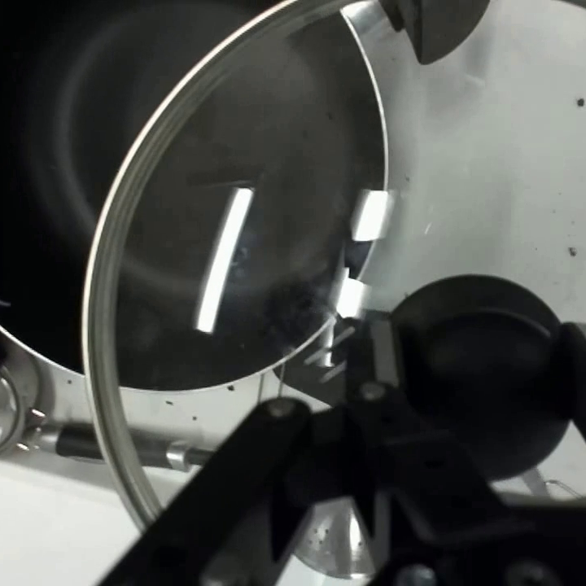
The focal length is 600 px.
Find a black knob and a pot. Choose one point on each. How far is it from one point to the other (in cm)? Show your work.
Black knob: pixel (482, 325), depth ~ 15.6 cm
Pot: pixel (10, 163), depth ~ 38.1 cm
Gap in the image plane ~ 27.3 cm
Depth gap = 38.1 - 15.6 = 22.5 cm
Distance = sqrt(gap in the image plane**2 + depth gap**2) = sqrt(27.3**2 + 22.5**2) = 35.4 cm
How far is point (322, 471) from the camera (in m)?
0.115
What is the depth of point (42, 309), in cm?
36.5
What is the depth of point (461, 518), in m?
0.085
